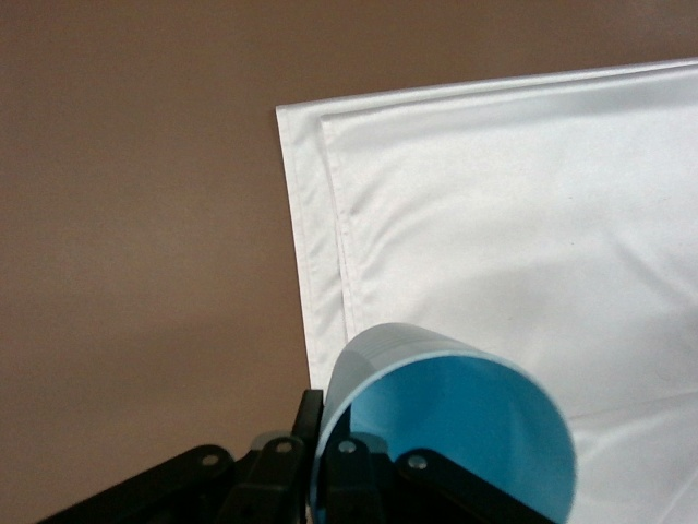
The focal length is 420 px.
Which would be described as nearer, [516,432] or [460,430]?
[516,432]

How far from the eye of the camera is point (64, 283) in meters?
0.425

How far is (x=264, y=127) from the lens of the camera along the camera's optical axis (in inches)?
16.63

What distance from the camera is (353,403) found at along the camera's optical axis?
19.9 cm

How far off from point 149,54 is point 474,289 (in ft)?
1.322

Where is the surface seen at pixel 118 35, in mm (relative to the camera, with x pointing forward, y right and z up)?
(411, -230, 227)

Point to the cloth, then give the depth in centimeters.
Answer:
[525,217], 43.6 centimeters

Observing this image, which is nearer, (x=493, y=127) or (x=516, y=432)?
(x=516, y=432)

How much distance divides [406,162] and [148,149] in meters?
0.258

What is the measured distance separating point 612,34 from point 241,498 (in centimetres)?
53.0

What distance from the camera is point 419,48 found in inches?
16.64

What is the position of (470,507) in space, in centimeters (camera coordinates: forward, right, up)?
(9.2, 2.6, -5.3)

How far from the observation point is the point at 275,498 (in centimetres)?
8.9

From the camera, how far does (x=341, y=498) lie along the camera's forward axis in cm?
8.9

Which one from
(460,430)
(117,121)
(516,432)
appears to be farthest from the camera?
(117,121)

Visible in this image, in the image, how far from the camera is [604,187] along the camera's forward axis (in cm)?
43.7

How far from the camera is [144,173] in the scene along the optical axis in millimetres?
421

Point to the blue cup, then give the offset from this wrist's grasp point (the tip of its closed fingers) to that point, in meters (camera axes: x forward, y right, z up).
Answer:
(447, 436), offset (0.024, 0.053, -0.013)

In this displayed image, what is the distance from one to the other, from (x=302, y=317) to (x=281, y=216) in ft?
0.344
